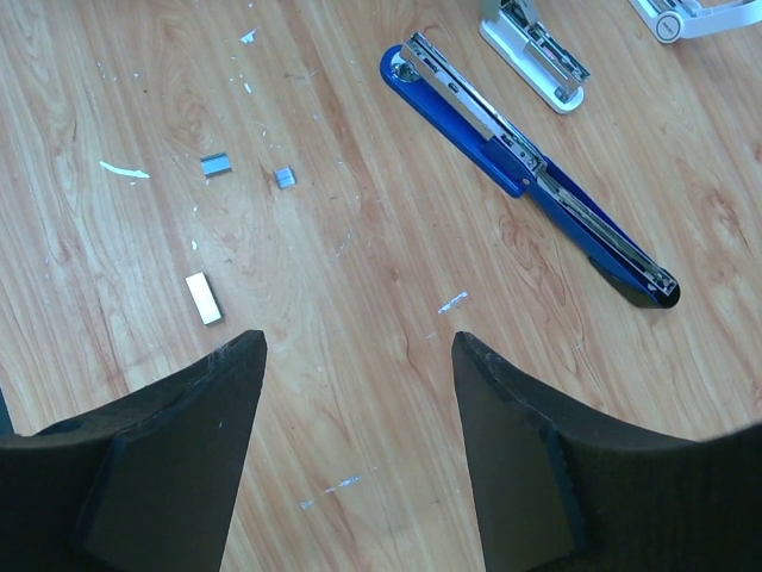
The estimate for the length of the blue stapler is 28.8 centimetres.
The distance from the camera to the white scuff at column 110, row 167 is 31.8 centimetres.
